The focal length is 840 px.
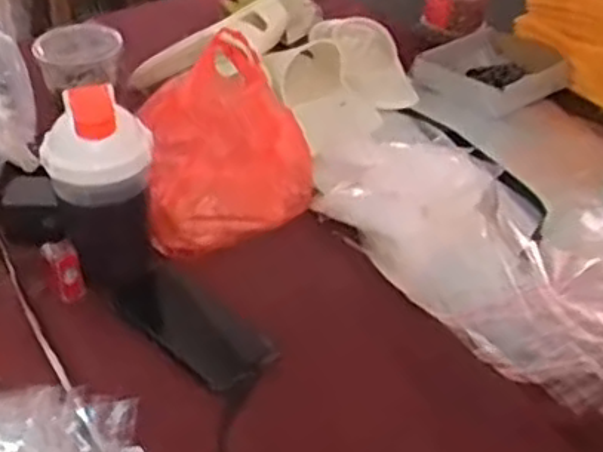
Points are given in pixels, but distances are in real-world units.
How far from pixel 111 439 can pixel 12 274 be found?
10.05 inches

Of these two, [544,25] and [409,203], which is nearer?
[409,203]

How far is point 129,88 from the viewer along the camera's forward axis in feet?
3.95

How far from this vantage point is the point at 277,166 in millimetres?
932

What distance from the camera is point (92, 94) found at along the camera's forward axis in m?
0.75

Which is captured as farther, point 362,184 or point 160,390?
point 362,184

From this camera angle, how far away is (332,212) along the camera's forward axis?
3.113 feet

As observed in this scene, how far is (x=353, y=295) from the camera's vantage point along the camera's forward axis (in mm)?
745

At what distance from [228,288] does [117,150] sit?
16.7cm

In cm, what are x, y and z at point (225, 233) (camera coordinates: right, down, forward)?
(-8.0, 0.8, 89.1)

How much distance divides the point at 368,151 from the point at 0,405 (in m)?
0.52

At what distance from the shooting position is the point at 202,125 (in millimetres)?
900

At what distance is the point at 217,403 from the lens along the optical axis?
706 millimetres

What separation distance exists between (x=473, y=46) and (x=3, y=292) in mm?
897

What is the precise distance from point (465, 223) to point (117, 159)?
0.38 meters

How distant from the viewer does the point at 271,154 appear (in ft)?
3.04

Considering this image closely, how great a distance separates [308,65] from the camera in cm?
130.5

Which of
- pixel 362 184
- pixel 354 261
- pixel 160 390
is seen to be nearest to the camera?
pixel 160 390

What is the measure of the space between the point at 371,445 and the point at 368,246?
11.90 inches

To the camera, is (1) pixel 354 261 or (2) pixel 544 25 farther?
(2) pixel 544 25

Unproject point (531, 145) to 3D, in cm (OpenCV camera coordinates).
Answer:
(30.4, -10.7, 114.0)

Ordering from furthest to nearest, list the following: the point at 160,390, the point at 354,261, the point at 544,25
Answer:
the point at 544,25, the point at 354,261, the point at 160,390

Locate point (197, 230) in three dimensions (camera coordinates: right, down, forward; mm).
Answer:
(-109, 5, 884)
